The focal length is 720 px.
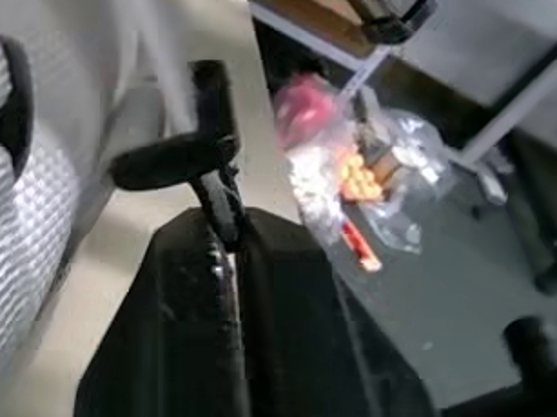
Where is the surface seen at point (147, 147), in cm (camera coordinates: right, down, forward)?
(-1.7, -0.8, 8.9)

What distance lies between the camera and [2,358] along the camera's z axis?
75 millimetres

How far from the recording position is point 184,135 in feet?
0.29

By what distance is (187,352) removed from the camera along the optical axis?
66 millimetres

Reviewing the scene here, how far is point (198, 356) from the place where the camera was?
0.214 ft

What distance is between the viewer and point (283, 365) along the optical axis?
66 millimetres

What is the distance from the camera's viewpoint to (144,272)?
0.08 metres

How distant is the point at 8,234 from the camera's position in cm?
7.5

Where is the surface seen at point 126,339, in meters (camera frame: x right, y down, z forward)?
(-0.015, 0.013, 0.069)

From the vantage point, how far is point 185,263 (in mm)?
77

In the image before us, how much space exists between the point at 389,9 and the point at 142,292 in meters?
0.09

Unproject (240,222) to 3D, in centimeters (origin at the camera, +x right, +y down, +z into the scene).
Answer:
(-0.5, 0.2, 9.0)

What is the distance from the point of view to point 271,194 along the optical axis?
20.8 cm
